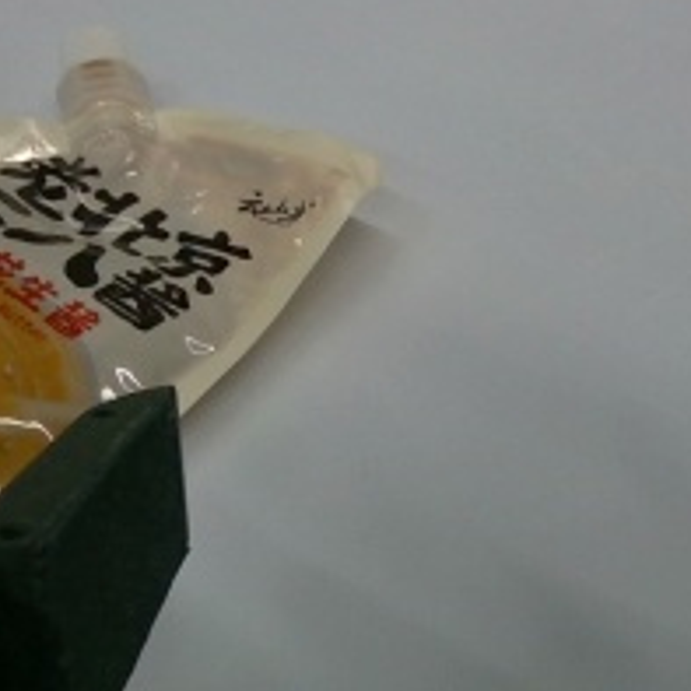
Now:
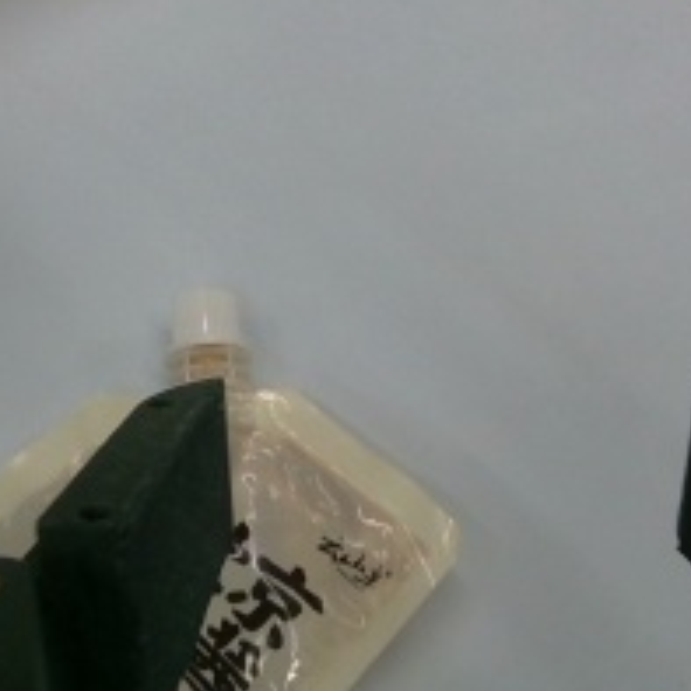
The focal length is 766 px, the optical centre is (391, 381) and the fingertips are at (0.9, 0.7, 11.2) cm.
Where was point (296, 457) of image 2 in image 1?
[203, 145]
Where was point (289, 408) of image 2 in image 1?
[192, 117]
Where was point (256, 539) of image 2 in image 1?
[174, 220]
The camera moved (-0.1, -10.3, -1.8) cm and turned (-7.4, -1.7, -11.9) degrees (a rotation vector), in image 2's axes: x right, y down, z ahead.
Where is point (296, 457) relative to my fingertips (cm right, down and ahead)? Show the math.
Same point in image 1: (203, 145)
Lens distortion: small
Corrected for the turn = (203, 145) rotated by (7.4, 1.7, 11.9) degrees = (283, 0)
Shift in y = 0 - 457 = -457 px
Pixels from centre = 0 - 381 = -381 px
Depth = (focal length * move down - pixels from centre * move ahead) / shift = (766 * (-10.3) - (-381) * (-1.8)) / (-457) = (-7889.8 - 685.8) / (-457) = -8575.6 / (-457) = 18.8 cm
Right of the camera = (x - centre x) * depth / focal length = (296 - 391) * 18.8 / 766 = -2.3 cm
Down from the camera = (y - centre y) * depth / focal length = (457 - 381) * 18.8 / 766 = 1.9 cm
From the fingertips = (right, down, depth) - fingertips = (-2.3, 1.9, 18.8) - (0.9, 0.7, 11.2) = (-3.2, 1.2, 7.6) cm
Would the fingertips close on that exact spot? no
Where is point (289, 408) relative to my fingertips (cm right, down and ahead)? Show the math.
Same point in image 1: (192, 117)
Lens distortion: small
Corrected for the turn = (192, 117) rotated by (7.4, 1.7, 11.9) degrees = (277, -33)
Shift in y = -33 - 408 = -441 px
Pixels from centre = -33 - 381 = -414 px
Depth = (focal length * move down - pixels from centre * move ahead) / shift = (766 * (-10.3) - (-414) * (-1.8)) / (-441) = (-7889.8 - 745.2) / (-441) = -8635 / (-441) = 19.6 cm
Right of the camera = (x - centre x) * depth / focal length = (289 - 391) * 19.6 / 766 = -2.6 cm
Down from the camera = (y - centre y) * depth / focal length = (408 - 381) * 19.6 / 766 = 0.7 cm
From the fingertips = (right, down, depth) - fingertips = (-2.6, 0.7, 19.6) - (0.9, 0.7, 11.2) = (-3.5, 0.0, 8.4) cm
Would the fingertips close on that exact spot? no
